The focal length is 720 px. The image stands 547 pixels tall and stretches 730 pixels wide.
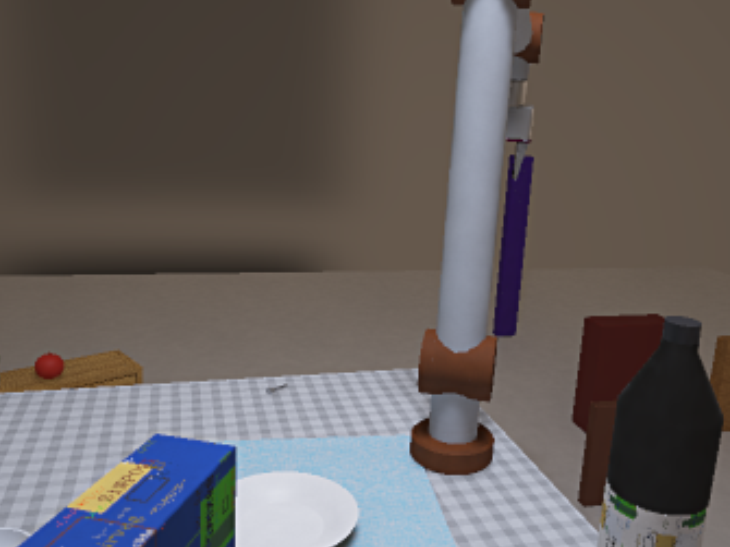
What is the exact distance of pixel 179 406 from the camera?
111.7 centimetres

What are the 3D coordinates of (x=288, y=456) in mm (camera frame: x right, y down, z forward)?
(-100, 245, 976)

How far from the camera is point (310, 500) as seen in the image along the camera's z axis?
860 mm

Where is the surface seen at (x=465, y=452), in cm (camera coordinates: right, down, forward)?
(13.2, 23.2, 93.1)

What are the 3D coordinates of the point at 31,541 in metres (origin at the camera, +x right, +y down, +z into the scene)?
(-0.152, 0.123, 0.345)

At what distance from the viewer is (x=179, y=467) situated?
0.41 meters

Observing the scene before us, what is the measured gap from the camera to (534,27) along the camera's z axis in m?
1.22

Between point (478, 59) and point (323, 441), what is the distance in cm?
55.5

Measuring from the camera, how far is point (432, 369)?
0.92m

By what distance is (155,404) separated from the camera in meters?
1.12

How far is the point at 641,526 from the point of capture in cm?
59.5

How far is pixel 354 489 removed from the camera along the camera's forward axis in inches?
35.46

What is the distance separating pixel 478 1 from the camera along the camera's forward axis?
33.20 inches
